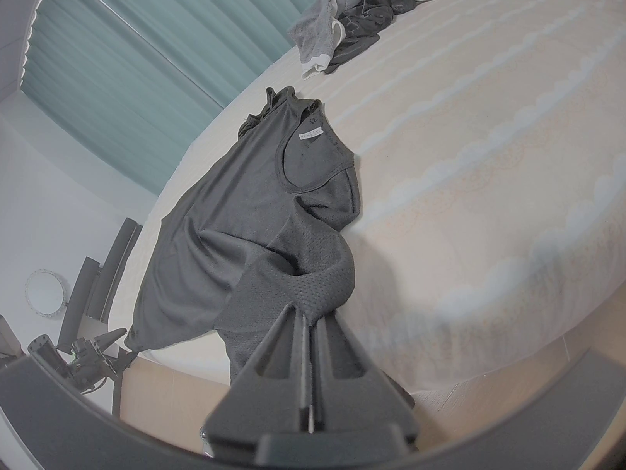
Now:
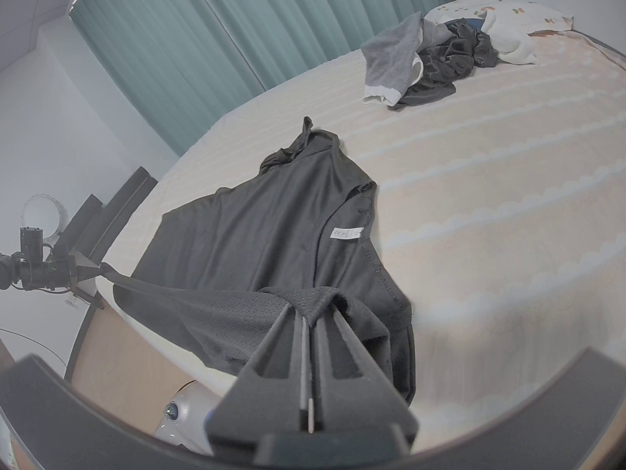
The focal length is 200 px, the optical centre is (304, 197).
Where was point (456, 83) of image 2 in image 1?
[380, 33]
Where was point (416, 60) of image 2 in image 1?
[334, 22]
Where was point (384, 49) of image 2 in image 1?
[308, 26]
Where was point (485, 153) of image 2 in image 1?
[410, 67]
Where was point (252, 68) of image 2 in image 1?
[206, 91]
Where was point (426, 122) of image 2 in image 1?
[357, 69]
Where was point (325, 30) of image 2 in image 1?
[263, 35]
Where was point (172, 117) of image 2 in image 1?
[143, 161]
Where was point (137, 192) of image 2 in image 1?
[130, 243]
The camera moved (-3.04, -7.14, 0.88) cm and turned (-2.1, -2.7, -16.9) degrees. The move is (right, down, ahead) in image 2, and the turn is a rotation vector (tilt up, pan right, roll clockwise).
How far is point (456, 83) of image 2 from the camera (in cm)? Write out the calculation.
In image 1: (380, 33)
Lens distortion: too large to triangulate
Estimated depth ≈ 31.1 cm
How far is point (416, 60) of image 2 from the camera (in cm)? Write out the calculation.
In image 1: (334, 22)
Lens distortion: too large to triangulate
Estimated depth ≈ 28.9 cm
